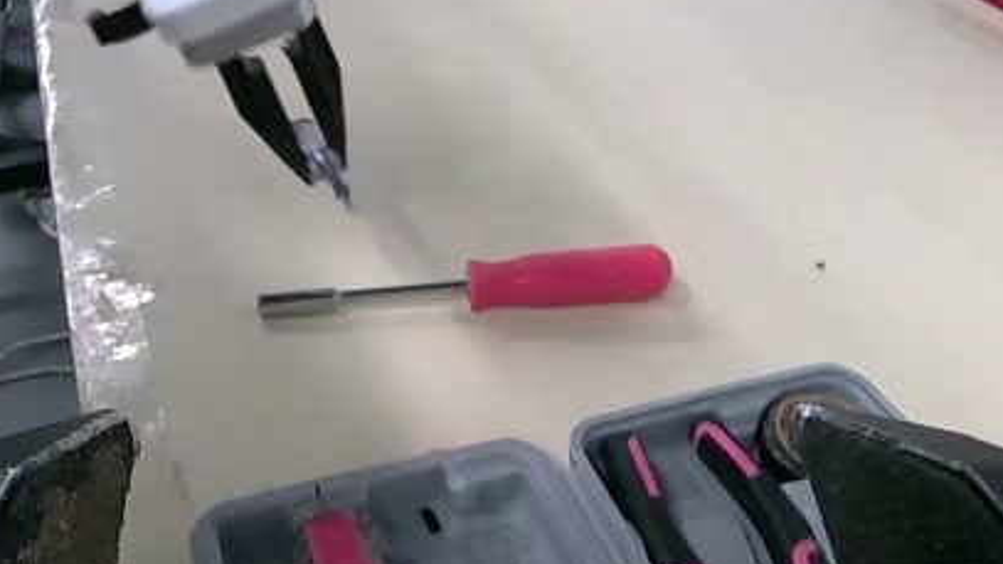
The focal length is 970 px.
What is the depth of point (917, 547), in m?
0.08
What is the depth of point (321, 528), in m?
0.30
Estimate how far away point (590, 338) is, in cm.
38.4
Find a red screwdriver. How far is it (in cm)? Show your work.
Location: (609, 272)
Edge pixels: (259, 304), (671, 270)
Size in pixels = sqrt((671 - 259)^2 + (304 - 270)^2) = 413 px
True size ≈ 16.7 cm
Depth = focal length * true size / size in pixels = 970 * 16.7 / 413 = 39.2 cm
